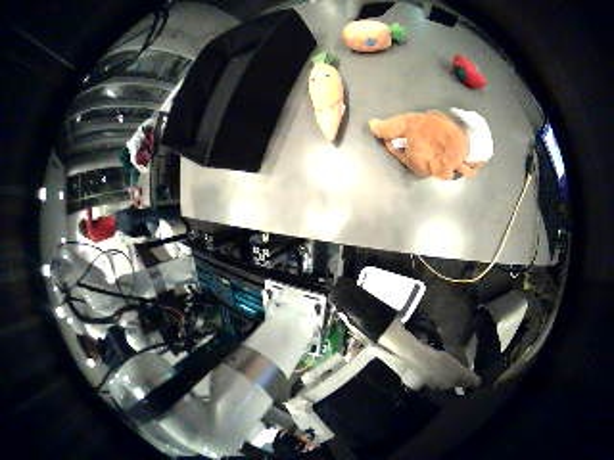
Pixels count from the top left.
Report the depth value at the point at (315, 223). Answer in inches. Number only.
11.4
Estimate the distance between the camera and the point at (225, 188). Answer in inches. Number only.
15.1
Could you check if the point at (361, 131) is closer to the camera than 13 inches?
yes
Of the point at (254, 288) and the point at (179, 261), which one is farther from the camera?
point at (179, 261)
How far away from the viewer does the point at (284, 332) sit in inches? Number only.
8.3
